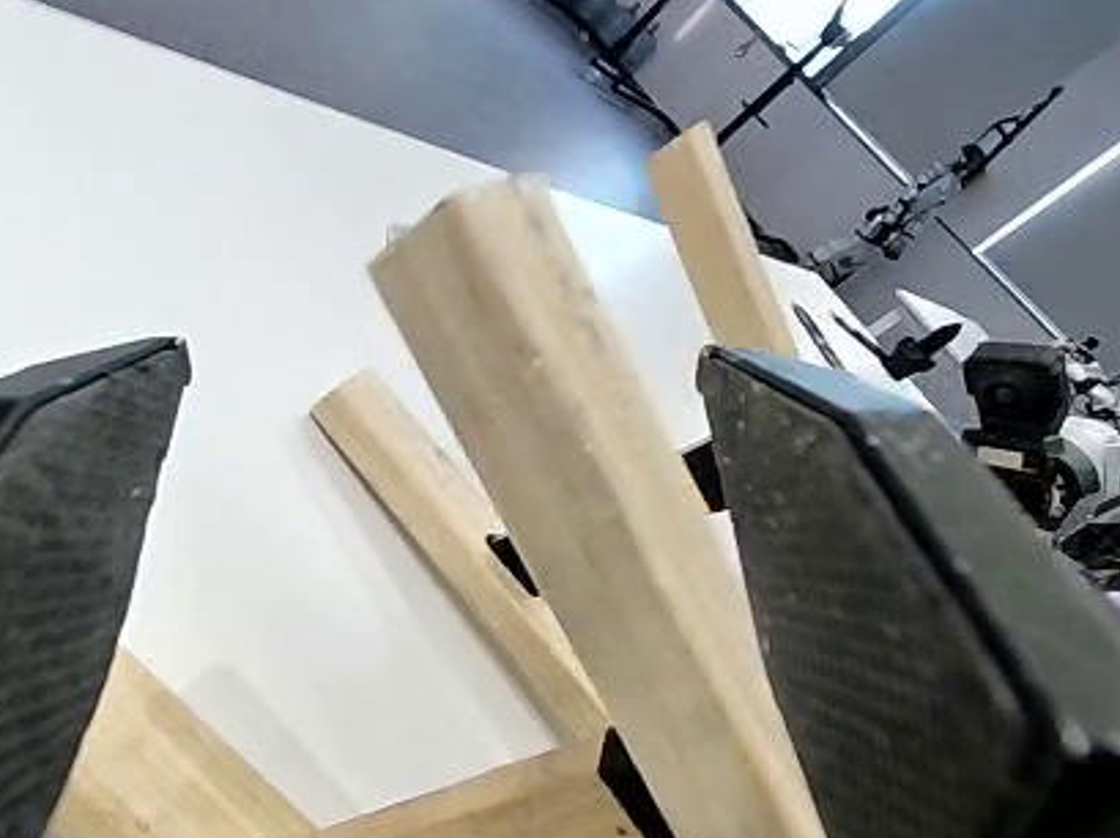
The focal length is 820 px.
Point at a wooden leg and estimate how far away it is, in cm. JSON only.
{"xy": [491, 297], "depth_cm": 10.5}
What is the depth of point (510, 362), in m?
0.11
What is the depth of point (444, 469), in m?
0.36
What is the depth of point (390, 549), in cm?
34.4
